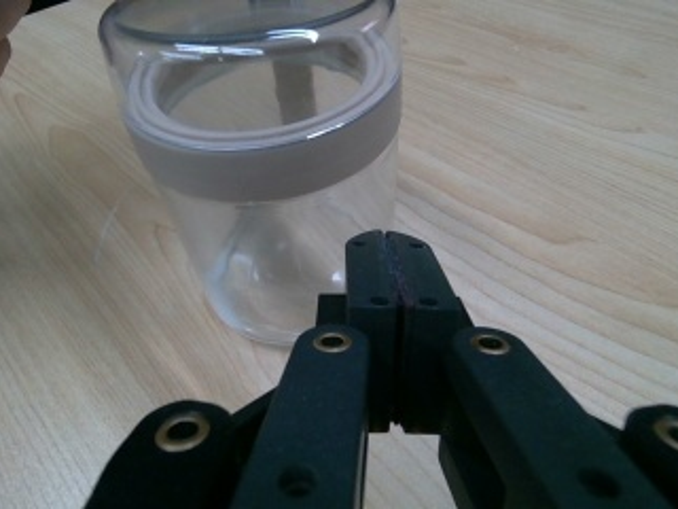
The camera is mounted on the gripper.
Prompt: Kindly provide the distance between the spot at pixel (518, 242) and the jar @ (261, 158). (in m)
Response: 0.137 meters

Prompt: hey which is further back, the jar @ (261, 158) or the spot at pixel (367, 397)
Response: the jar @ (261, 158)

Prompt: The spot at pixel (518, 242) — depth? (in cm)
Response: 20.2 centimeters

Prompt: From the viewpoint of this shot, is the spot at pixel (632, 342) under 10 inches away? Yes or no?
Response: yes

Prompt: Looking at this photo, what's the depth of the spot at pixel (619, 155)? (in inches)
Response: 9.3 inches

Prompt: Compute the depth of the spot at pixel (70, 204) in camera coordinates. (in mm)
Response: 236 millimeters

